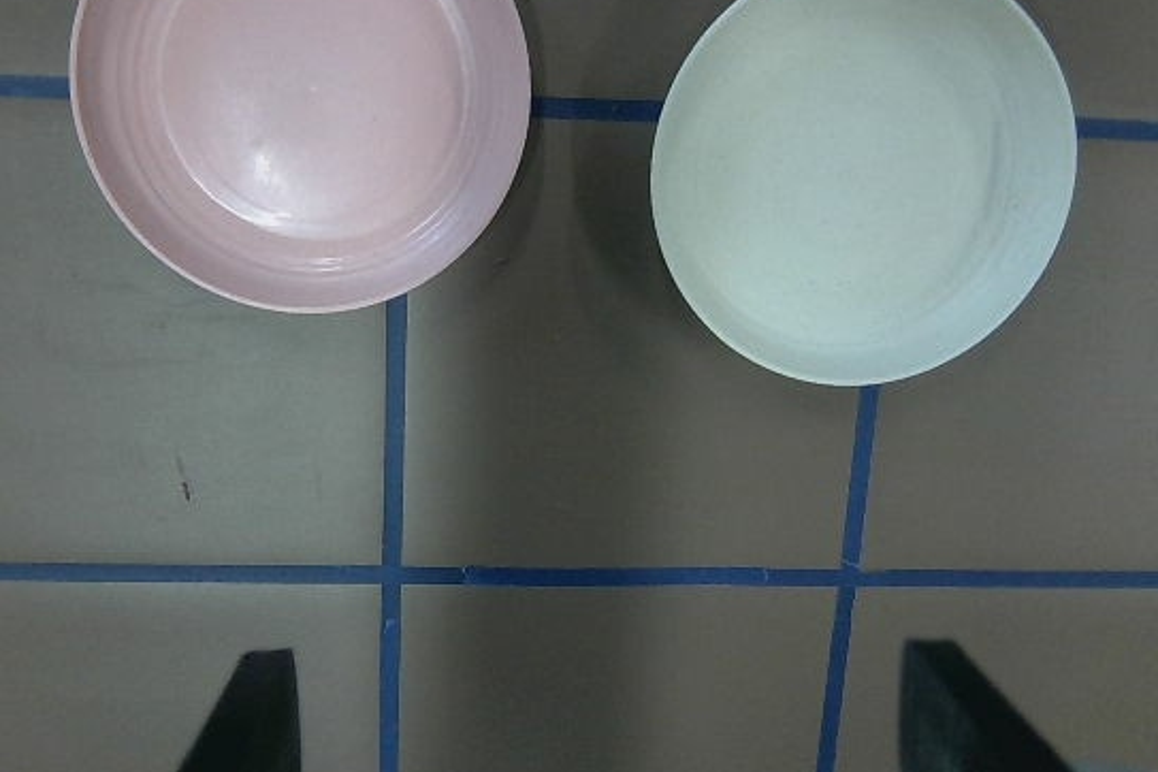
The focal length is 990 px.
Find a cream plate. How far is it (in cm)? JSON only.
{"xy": [866, 165], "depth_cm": 48.0}
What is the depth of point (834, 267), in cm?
48.9
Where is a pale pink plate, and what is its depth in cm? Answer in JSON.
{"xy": [301, 82], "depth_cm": 46.0}
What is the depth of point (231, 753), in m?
0.12
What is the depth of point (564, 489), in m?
0.51
